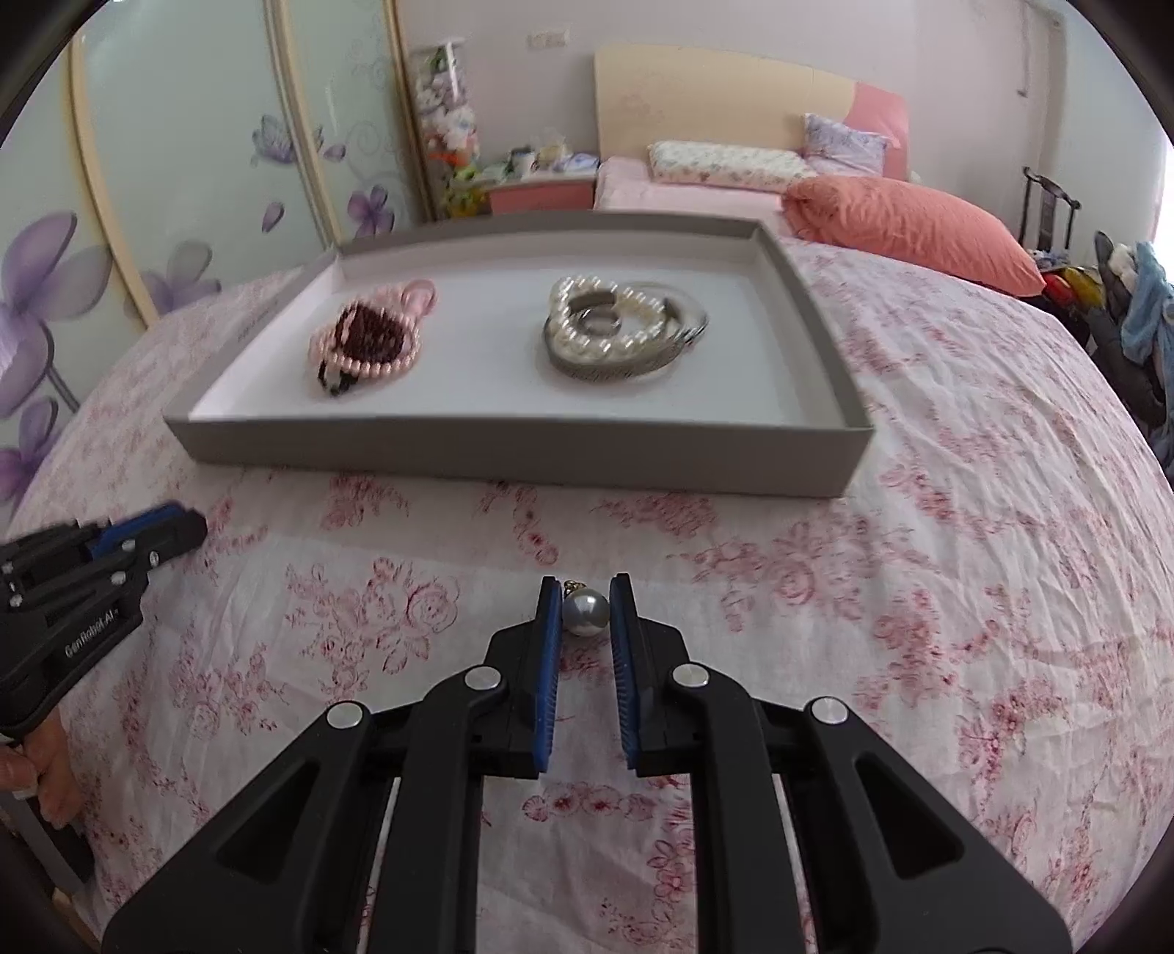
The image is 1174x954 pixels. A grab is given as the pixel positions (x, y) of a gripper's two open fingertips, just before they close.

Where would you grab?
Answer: [[533, 327], [714, 349]]

